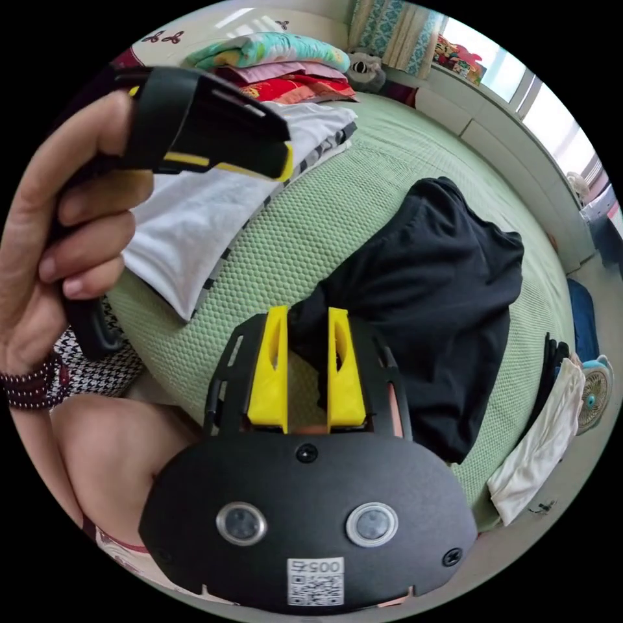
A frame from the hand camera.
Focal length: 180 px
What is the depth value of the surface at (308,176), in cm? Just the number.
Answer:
21.1
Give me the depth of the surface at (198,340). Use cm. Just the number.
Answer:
16.6
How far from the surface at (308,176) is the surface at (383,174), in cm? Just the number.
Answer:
12.7
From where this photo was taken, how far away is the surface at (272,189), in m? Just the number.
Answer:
0.161
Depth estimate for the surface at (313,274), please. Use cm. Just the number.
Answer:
18.4
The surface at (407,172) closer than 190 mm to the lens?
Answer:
No
